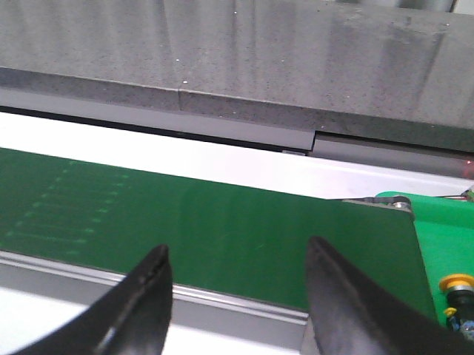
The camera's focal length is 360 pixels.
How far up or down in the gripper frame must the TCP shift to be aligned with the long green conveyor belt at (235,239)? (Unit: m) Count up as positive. -0.130
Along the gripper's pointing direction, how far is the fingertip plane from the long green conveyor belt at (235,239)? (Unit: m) 0.229
